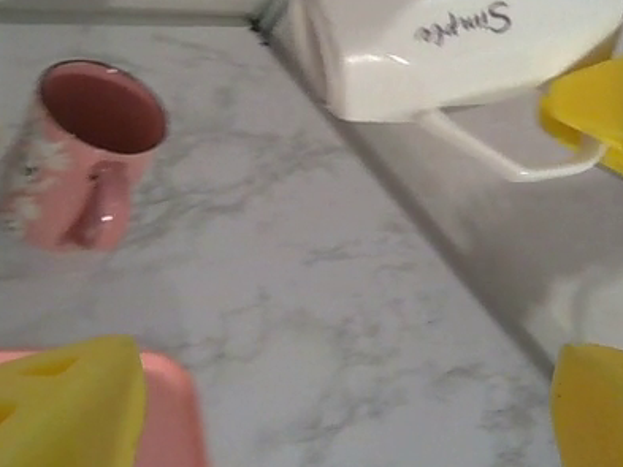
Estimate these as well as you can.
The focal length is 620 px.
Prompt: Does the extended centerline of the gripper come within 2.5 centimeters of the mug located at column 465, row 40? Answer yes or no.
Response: No

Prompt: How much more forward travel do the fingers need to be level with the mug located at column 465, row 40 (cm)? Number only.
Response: 14.6

